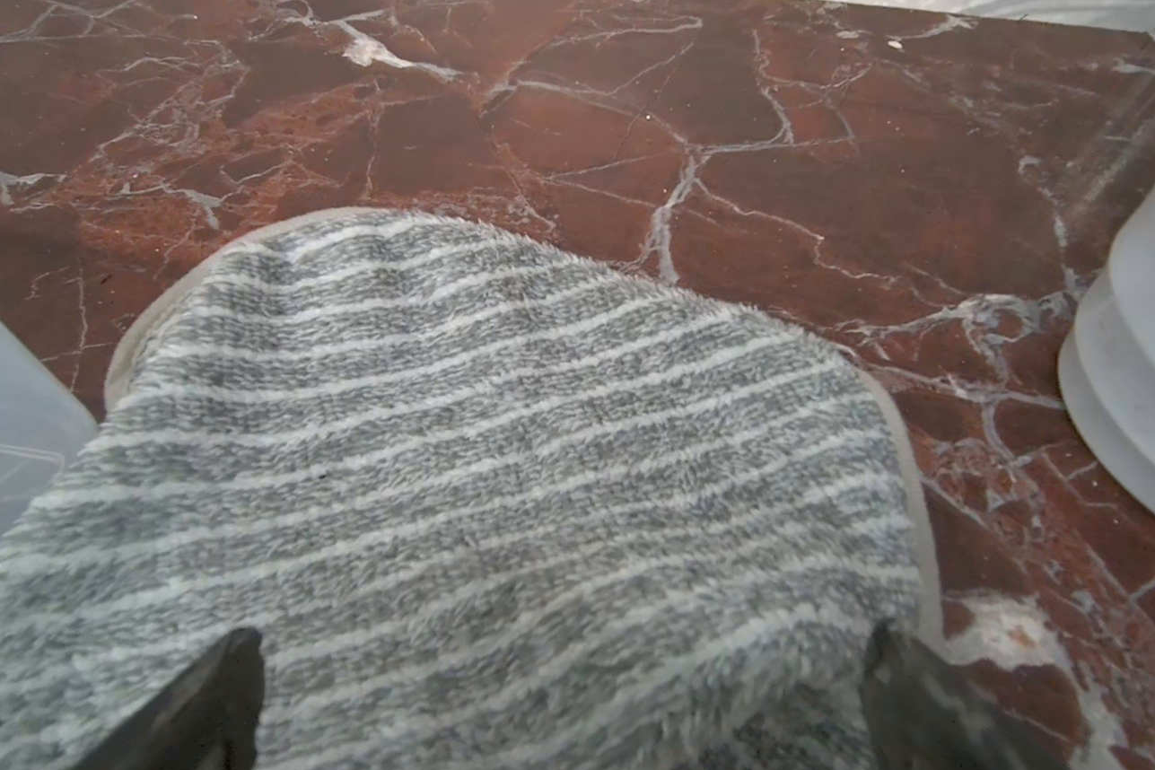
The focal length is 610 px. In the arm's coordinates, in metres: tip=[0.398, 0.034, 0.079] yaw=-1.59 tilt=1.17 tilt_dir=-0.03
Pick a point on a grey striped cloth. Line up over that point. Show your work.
Grey striped cloth: at (537, 489)
Where the gripper would land: (559, 709)
Error right in the picture ≈ -0.007 m
Error up in the picture ≈ 0.052 m
Picture right, in the arm's axes = (cos(yaw), sin(yaw)) = (cos(-1.59), sin(-1.59)) = (-0.019, -1.000)
Picture up, in the arm's axes = (-sin(yaw), cos(yaw)) = (1.000, -0.019)
Move = error right · picture right + error up · picture up = -0.007 · (-0.019, -1.000) + 0.052 · (1.000, -0.019) = (0.052, 0.006) m
Target = tip + move = (0.398, 0.034) + (0.052, 0.006) = (0.450, 0.040) m
Length of the move = √(0.052² + 0.006²) = 0.052 m
Lined up already (within 0.02 m)? 0.052 ≥ 0.02, so no
